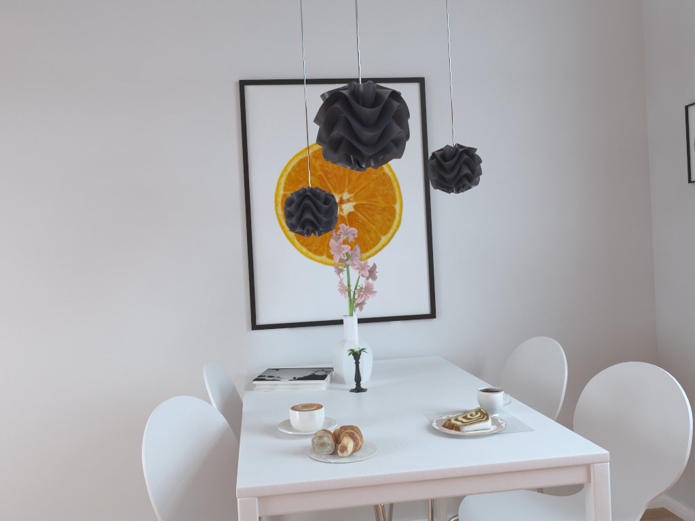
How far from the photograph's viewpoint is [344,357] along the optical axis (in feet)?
7.03

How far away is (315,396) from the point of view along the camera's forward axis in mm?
1997

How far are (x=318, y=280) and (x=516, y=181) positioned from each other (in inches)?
39.0

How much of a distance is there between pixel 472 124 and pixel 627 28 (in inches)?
34.2

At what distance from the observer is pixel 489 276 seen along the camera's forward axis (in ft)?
8.77

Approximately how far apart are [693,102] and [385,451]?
6.67ft

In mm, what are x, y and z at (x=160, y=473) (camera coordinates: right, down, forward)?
(-419, 546, 1491)

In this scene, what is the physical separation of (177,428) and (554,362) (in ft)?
4.63

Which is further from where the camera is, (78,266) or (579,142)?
(579,142)

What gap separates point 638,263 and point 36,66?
2743mm

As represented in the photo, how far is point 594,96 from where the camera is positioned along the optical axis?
8.96 ft

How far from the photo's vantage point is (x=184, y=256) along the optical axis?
2.51 metres

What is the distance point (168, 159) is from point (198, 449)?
4.21 ft

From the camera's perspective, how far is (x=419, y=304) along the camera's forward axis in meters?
2.62

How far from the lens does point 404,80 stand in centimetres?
261

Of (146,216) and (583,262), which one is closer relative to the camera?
(146,216)

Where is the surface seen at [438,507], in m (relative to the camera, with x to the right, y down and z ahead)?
(0.48, 1.11, 2.65)

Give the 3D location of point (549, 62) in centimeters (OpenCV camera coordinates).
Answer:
(99, -86, 270)

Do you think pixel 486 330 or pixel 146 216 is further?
pixel 486 330

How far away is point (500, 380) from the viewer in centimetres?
268

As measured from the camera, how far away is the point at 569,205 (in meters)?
2.72
